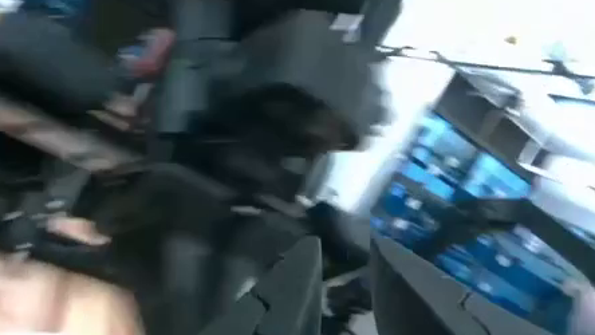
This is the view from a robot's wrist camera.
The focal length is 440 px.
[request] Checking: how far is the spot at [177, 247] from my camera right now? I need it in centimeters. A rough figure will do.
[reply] That's 15 centimeters.
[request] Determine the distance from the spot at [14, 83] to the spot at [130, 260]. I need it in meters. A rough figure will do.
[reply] Around 0.08 meters.
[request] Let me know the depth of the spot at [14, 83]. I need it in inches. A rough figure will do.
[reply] 5 inches.
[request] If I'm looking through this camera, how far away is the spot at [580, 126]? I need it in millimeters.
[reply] I'd say 4188 millimeters.
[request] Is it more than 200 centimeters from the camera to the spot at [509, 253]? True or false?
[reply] True.
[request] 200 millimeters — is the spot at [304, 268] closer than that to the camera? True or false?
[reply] True.
